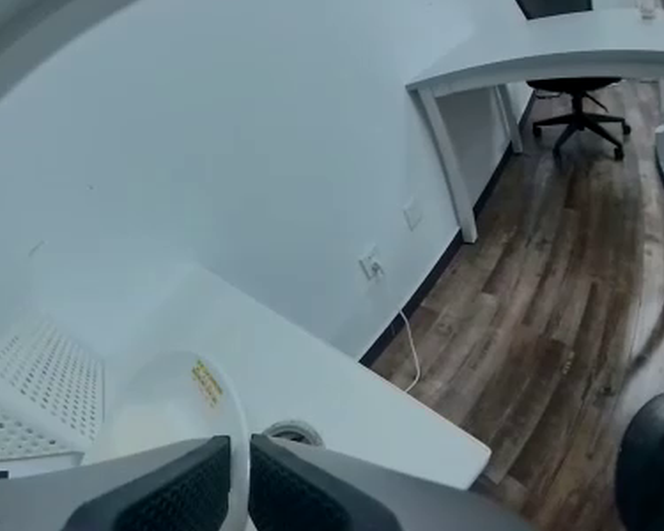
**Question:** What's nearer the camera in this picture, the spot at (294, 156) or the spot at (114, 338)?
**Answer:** the spot at (114, 338)

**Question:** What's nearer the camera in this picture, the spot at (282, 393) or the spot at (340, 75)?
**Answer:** the spot at (282, 393)

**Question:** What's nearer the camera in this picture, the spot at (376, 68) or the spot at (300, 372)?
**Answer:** the spot at (300, 372)

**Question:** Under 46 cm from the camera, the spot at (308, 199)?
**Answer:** no

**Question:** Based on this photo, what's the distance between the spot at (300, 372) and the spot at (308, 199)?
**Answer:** approximately 56.7 cm

